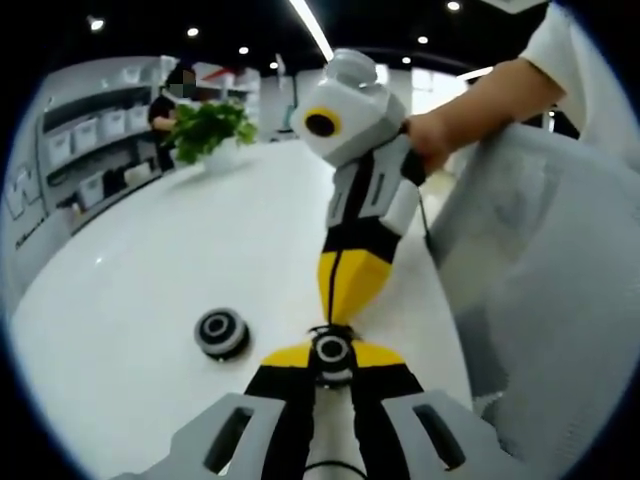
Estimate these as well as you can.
How far does the spot at pixel (302, 104) sit from the spot at pixel (265, 333) in mm? A rough figure will do. Answer in JSON. -> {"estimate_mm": 176}
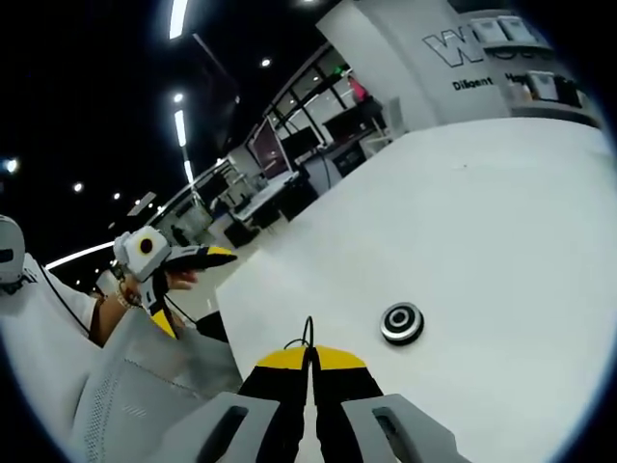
How far does the spot at pixel (431, 163) sit from the spot at pixel (300, 75) in mm? A rough figure will do. Answer in JSON. -> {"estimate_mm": 4047}
